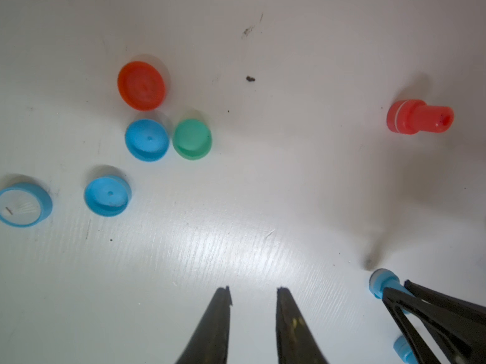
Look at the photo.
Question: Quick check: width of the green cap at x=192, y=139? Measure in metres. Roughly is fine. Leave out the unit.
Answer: 0.03

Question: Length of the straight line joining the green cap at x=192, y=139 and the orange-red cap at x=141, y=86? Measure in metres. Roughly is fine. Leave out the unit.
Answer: 0.04

